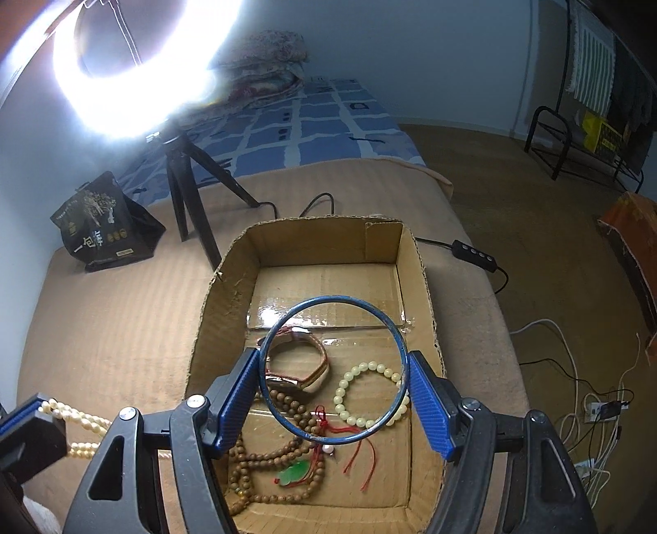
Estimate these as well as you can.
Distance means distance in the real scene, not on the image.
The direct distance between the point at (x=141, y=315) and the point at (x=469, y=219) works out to 37.4 in.
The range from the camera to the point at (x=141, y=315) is 10.7 in.
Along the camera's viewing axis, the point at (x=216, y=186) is 16.4 in out.
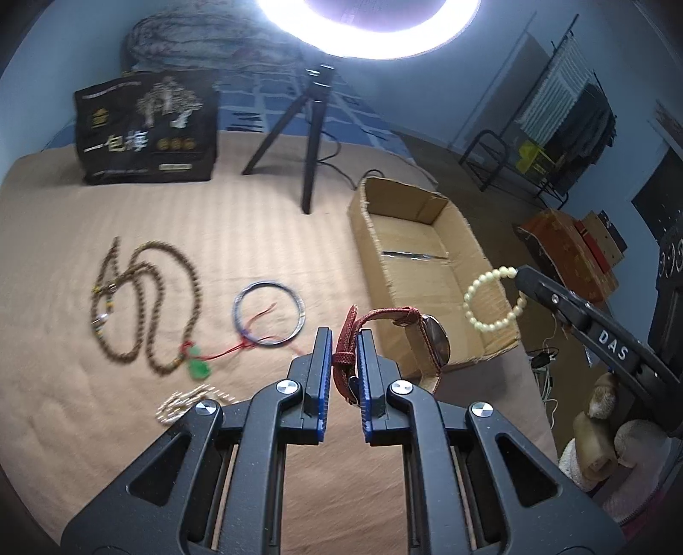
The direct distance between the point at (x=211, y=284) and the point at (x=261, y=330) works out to 2.8 in.
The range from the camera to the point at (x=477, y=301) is 13.2 in.
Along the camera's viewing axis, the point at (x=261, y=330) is 9.4 in out.
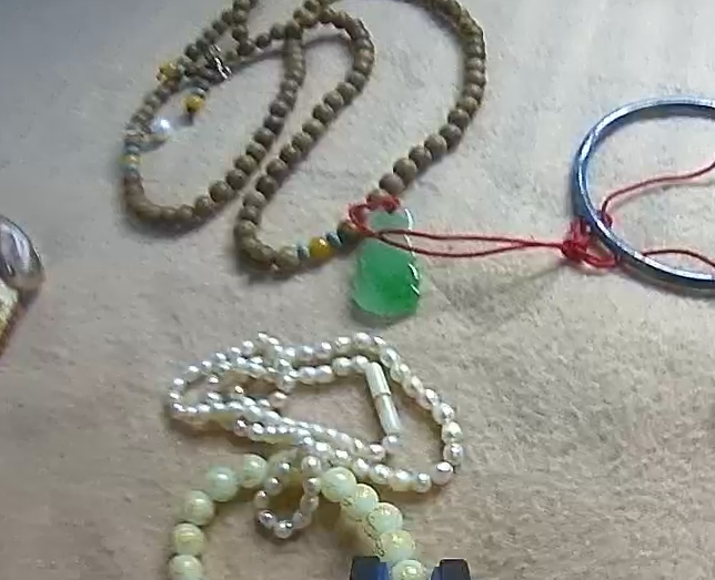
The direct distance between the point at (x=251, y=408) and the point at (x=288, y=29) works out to 6.3 in.
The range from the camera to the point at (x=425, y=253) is 7.0 in.
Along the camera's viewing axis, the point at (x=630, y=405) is 5.5 in out.
